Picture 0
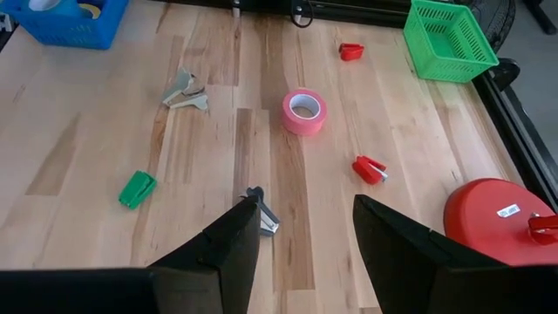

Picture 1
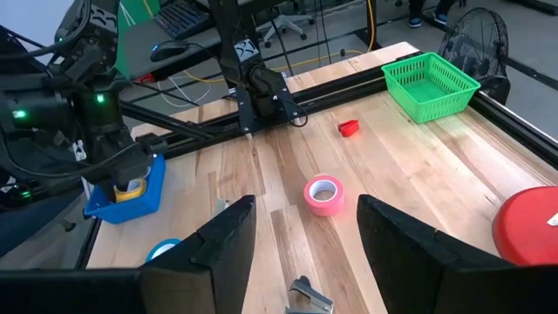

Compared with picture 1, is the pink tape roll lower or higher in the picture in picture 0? higher
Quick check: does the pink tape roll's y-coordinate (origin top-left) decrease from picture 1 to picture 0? yes
